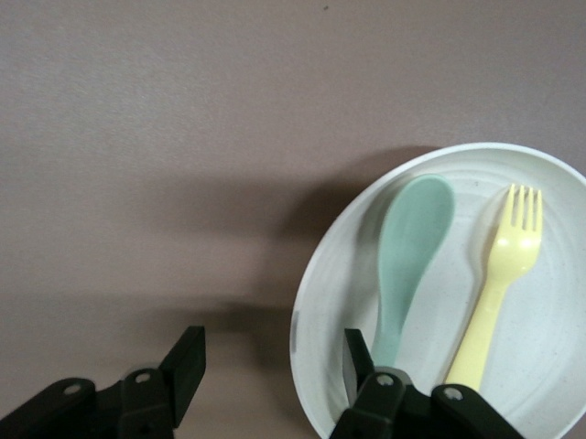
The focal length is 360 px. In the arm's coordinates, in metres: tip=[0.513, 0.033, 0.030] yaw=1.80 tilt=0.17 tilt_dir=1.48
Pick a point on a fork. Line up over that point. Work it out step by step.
Fork: at (514, 253)
Where the gripper would land: (267, 325)
Offset right in the picture ≈ 0.139 m
Offset up in the picture ≈ 0.037 m
Picture right, in the arm's axes = (cos(yaw), sin(yaw)) = (cos(1.80), sin(1.80)) = (-0.227, 0.974)
Picture up, in the arm's axes = (-sin(yaw), cos(yaw)) = (-0.974, -0.227)
Move = offset right * picture right + offset up * picture up = 0.139 * (-0.227, 0.974) + 0.037 * (-0.974, -0.227) = (-0.068, 0.127) m
Goal = tip + move = (0.513, 0.033) + (-0.068, 0.127) = (0.445, 0.160) m
Distance to move = sqrt((-0.068)^2 + 0.127^2) = 0.144 m
Lined up before the move (within 0.02 m)? 0.144 >= 0.02, so no
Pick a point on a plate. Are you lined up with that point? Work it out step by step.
Plate: at (534, 381)
Where the gripper would land: (267, 325)
Offset right in the picture ≈ 0.172 m
Offset up in the picture ≈ -0.054 m
Picture right, in the arm's axes = (cos(yaw), sin(yaw)) = (cos(1.80), sin(1.80)) = (-0.227, 0.974)
Picture up, in the arm's axes = (-sin(yaw), cos(yaw)) = (-0.974, -0.227)
Move = offset right * picture right + offset up * picture up = 0.172 * (-0.227, 0.974) + (-0.054) * (-0.974, -0.227) = (0.014, 0.180) m
Goal = tip + move = (0.513, 0.033) + (0.014, 0.180) = (0.527, 0.213) m
Distance to move = sqrt(0.014^2 + 0.180^2) = 0.181 m
Lined up (within 0.02 m)? 0.181 >= 0.02, so no
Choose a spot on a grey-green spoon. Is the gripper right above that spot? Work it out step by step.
Grey-green spoon: at (419, 214)
Where the gripper would land: (267, 325)
Offset right in the picture ≈ 0.080 m
Offset up in the picture ≈ 0.062 m
Picture right, in the arm's axes = (cos(yaw), sin(yaw)) = (cos(1.80), sin(1.80)) = (-0.227, 0.974)
Picture up, in the arm's axes = (-sin(yaw), cos(yaw)) = (-0.974, -0.227)
Move = offset right * picture right + offset up * picture up = 0.080 * (-0.227, 0.974) + 0.062 * (-0.974, -0.227) = (-0.079, 0.064) m
Goal = tip + move = (0.513, 0.033) + (-0.079, 0.064) = (0.434, 0.097) m
Distance to move = sqrt((-0.079)^2 + 0.064^2) = 0.102 m
Lined up (within 0.02 m)? 0.102 >= 0.02, so no
